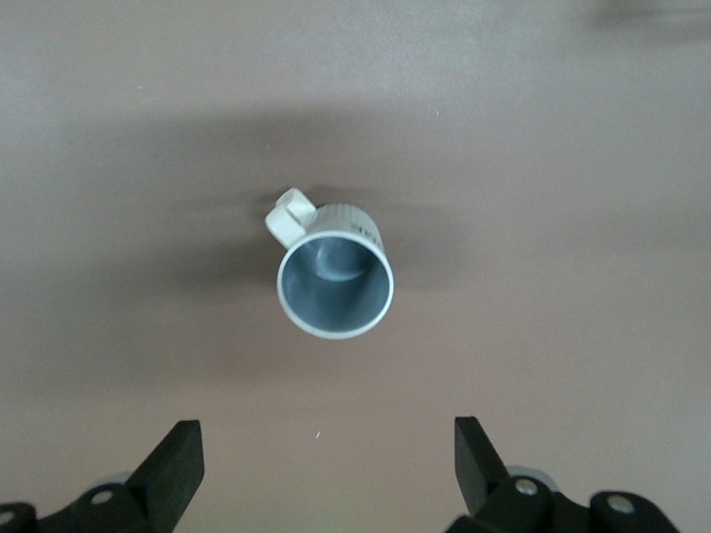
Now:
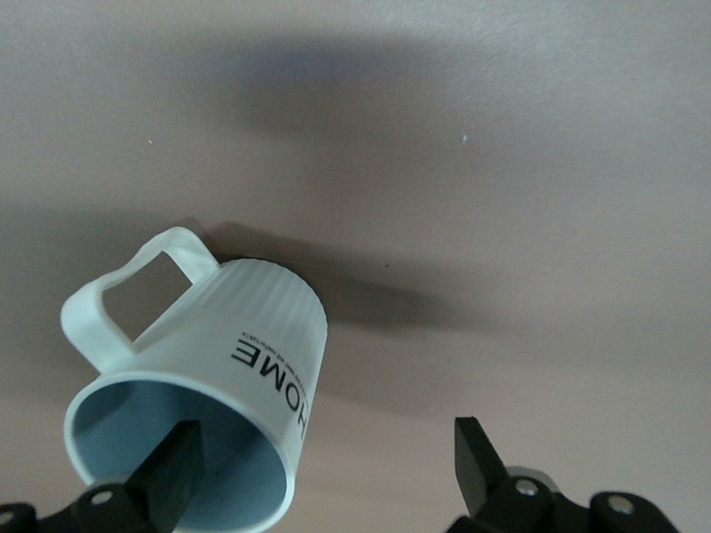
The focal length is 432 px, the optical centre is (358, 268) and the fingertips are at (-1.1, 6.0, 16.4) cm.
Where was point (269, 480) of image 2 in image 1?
[383, 287]
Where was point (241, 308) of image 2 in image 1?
[343, 216]
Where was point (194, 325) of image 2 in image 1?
[327, 222]
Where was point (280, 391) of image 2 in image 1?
[375, 243]
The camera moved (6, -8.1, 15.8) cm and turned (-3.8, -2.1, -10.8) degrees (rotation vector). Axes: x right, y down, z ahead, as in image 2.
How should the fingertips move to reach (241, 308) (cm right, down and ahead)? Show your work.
Match in image 1: (343, 216)
Lens distortion: small
Corrected for the turn = (343, 216) rotated by (3.8, 2.1, 10.8) degrees = (372, 186)
Shift in x = 372 − 241 = 131 px
Pixels from centre = 372 − 358 = 14 px
Depth = (focal length × move right − pixels from centre × move ahead) ÷ shift = (432 × 6 − 14 × 15.8) ÷ 131 = (2592 − 221.2) ÷ 131 = 2370.8 ÷ 131 = 18.1 cm
Right of the camera = (x − centre x) × depth ÷ focal length = (241 − 358) × 18.1 ÷ 432 = -4.9 cm
Down from the camera = (y − centre y) × depth ÷ focal length = (308 − 268) × 18.1 ÷ 432 = 1.7 cm
Offset = (right, down, depth) − fingertips = (-4.9, 1.7, 18.1) − (-1.1, 6.0, 16.4) = (-3.8, -4.3, 1.7) cm
Between the fingers? no
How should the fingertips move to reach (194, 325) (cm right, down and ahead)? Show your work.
Match in image 1: (327, 222)
Lens distortion: small
Corrected for the turn = (327, 222) rotated by (3.8, 2.1, 10.8) degrees = (355, 189)
Shift in x = 355 − 194 = 161 px
Pixels from centre = 355 − 358 = -3 px
Depth = (focal length × move right − pixels from centre × move ahead) ÷ shift = (432 × 6 − (-3) × 15.8) ÷ 161 = (2592 − (-47.4)) ÷ 161 = 2639.4 ÷ 161 = 16.4 cm
Right of the camera = (x − centre x) × depth ÷ focal length = (194 − 358) × 16.4 ÷ 432 = -6.2 cm
Down from the camera = (y − centre y) × depth ÷ focal length = (325 − 268) × 16.4 ÷ 432 = 2.2 cm
Offset = (right, down, depth) − fingertips = (-6.2, 2.2, 16.4) − (-1.1, 6.0, 16.4) = (-5.1, -3.8, 0.0) cm
Between the fingers? no
